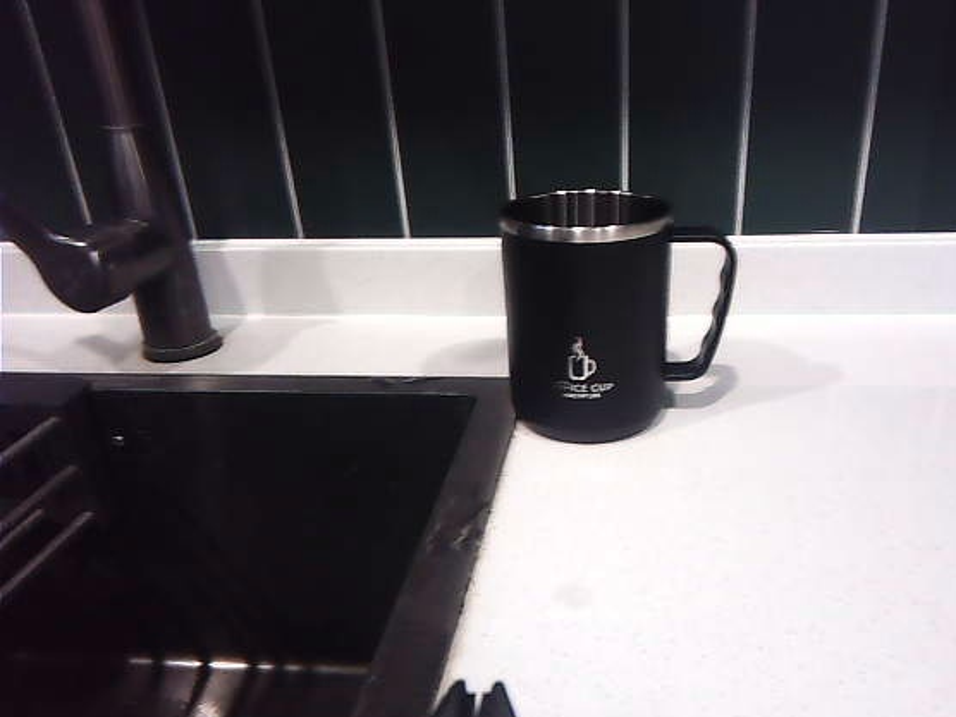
Find the true width of the mug at 587,250.
(A) 6 centimeters (B) 12 centimeters
(B)
